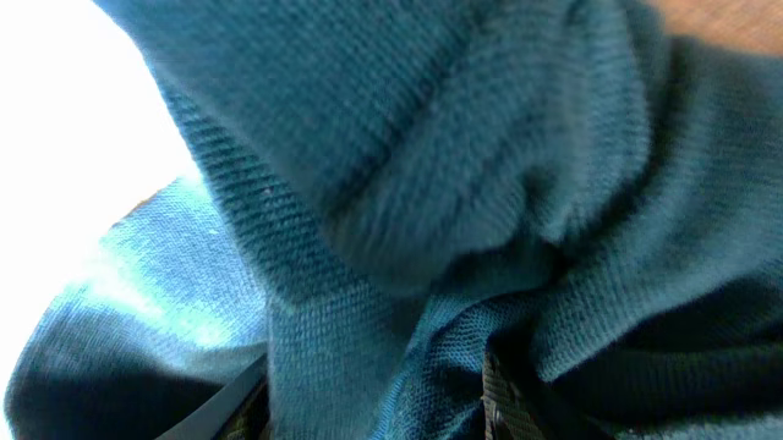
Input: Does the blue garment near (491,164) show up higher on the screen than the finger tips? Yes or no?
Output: yes
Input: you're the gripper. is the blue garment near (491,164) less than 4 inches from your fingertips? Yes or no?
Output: yes
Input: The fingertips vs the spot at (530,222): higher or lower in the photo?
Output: lower
